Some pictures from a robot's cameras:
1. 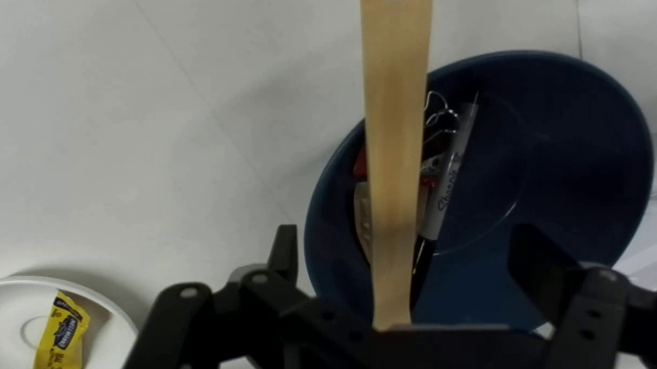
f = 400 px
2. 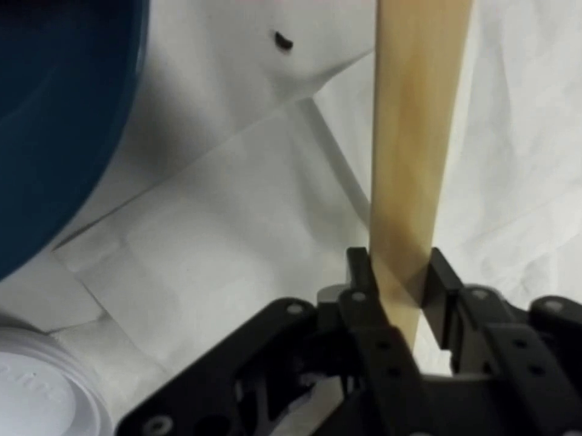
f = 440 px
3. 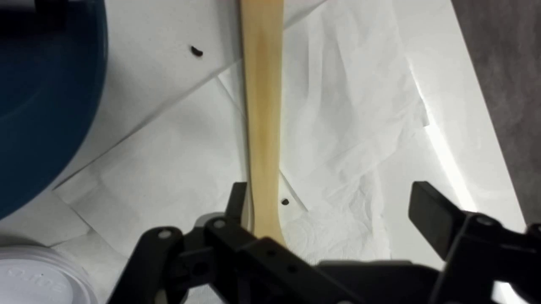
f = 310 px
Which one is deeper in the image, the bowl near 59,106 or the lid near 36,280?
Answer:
the lid
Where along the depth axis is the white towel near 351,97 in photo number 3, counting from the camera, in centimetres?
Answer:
~22.0 centimeters
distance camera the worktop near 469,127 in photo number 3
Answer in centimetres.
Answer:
~26.1 centimeters
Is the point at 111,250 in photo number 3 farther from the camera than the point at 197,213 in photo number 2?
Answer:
yes
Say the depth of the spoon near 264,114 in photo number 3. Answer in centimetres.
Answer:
~20.1 centimeters
